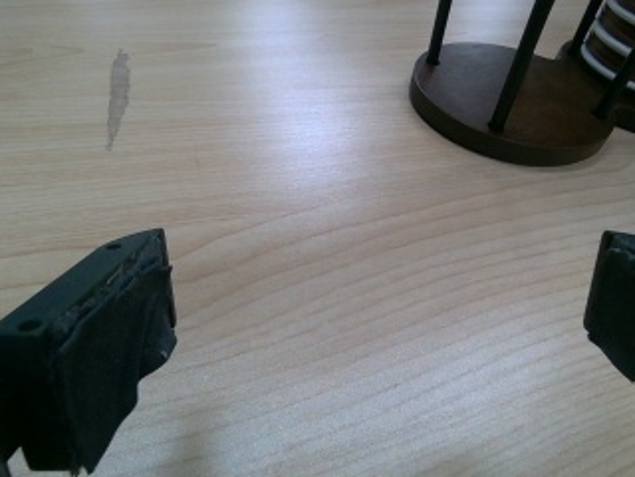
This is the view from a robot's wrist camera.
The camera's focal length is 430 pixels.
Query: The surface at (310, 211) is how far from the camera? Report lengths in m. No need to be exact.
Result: 0.17 m
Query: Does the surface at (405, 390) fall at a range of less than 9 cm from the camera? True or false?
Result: false
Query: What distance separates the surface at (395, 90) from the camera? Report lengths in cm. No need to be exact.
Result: 24 cm
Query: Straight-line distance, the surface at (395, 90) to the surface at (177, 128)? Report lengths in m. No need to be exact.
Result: 0.12 m
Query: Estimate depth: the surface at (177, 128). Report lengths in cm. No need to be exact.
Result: 20 cm
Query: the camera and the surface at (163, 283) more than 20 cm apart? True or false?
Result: false
